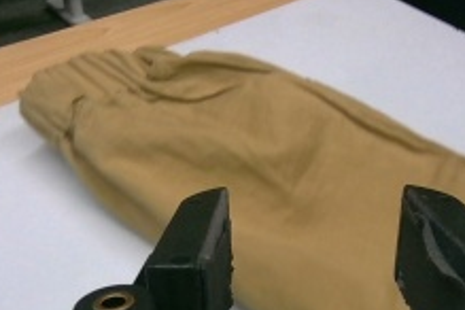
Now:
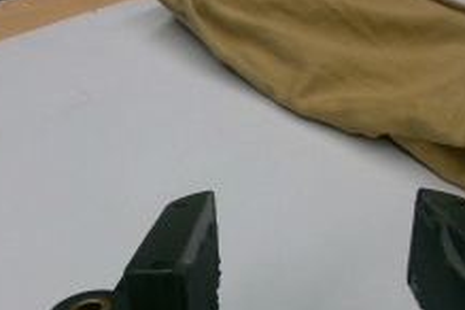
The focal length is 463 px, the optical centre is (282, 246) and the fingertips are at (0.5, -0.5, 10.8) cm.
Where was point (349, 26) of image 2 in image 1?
[253, 173]
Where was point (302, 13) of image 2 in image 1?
[194, 157]
